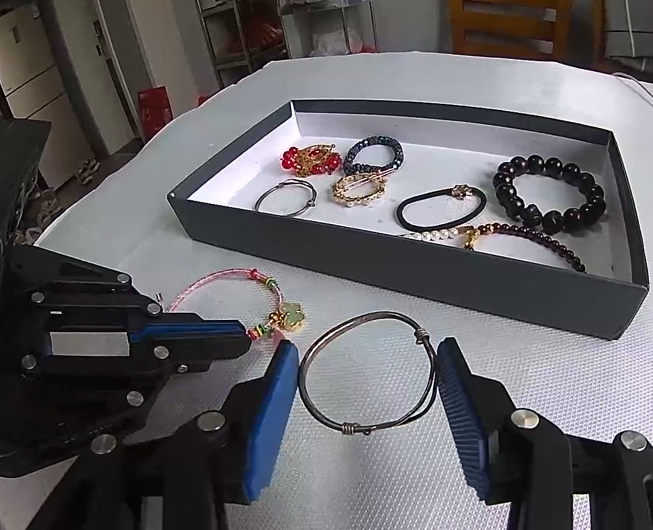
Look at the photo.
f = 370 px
The estimated depth of the point at (174, 289) from the camera is 242 mm.
The estimated depth of the tray seen at (400, 262) from the camera is 180 mm.
The estimated depth of the point at (352, 249) from the camera is 191 mm.
The estimated depth of the point at (88, 317) from the camera is 155 mm.
The estimated depth of the point at (639, 121) from the camera is 292 mm.
The estimated depth of the point at (346, 175) from the camera is 288 mm.
Looking through the camera, the point at (264, 385) is about 97 mm away.
